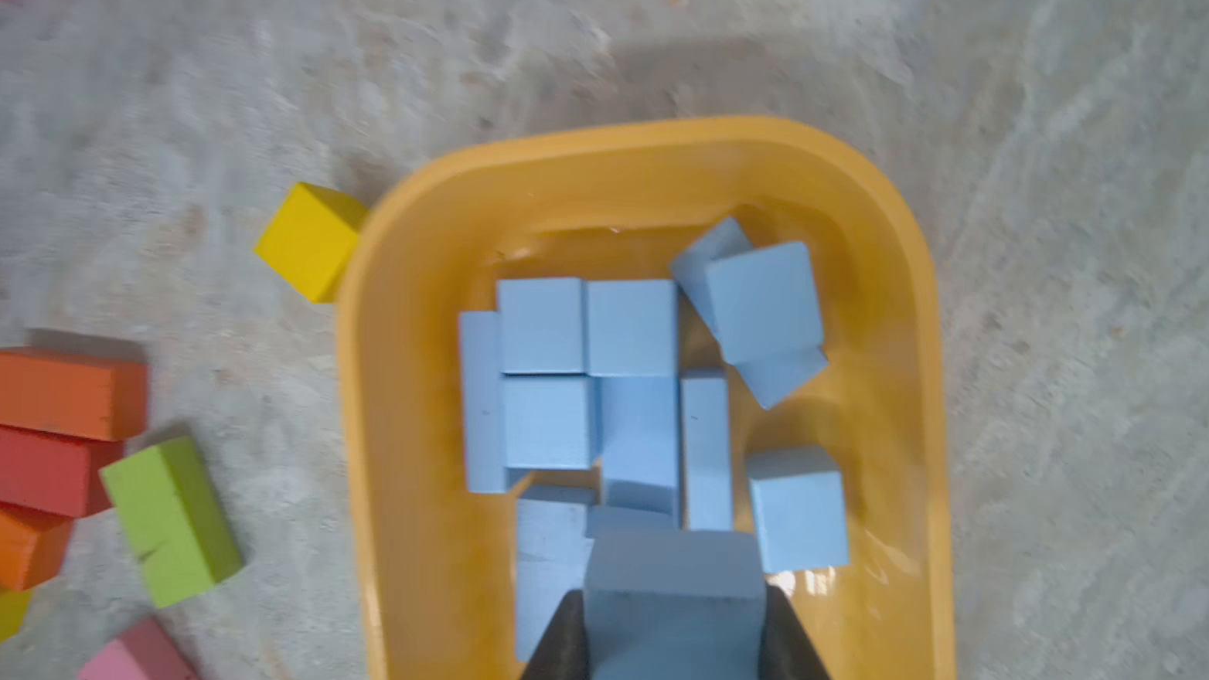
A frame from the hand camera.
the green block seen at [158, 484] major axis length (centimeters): 6.0
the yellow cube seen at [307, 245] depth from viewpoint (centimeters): 18.7
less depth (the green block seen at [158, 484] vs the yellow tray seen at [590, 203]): yellow tray
